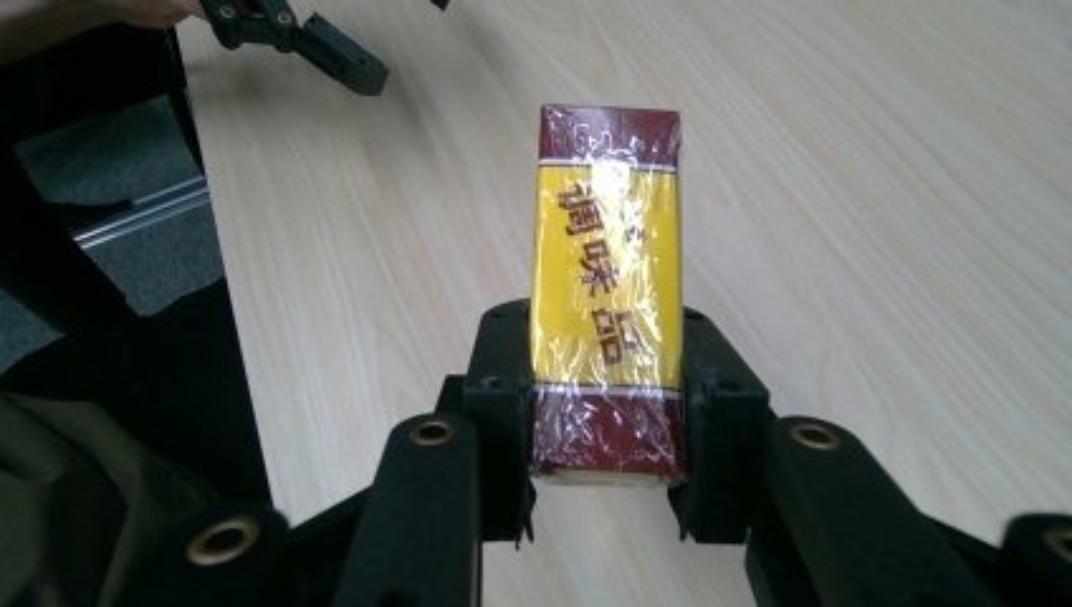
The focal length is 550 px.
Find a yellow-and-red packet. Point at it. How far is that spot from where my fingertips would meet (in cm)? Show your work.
Where the fingertips would meet: pixel (578, 335), depth ≈ 11.2 cm
Yellow-and-red packet: pixel (605, 322), depth ≈ 8.7 cm
Ahead = object depth - fingertip depth = 8.7 - 11.2 = -2.5 cm
Right of the fingertips ≈ 0.2 cm
Down from the fingertips ≈ -0.3 cm
Straight-line distance = √(ahead² + right² + down²) = √((-2.5)² + 0.2² + (-0.3)²) = 2.5 cm
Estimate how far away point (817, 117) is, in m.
0.305
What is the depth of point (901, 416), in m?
0.230
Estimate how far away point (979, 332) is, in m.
0.242
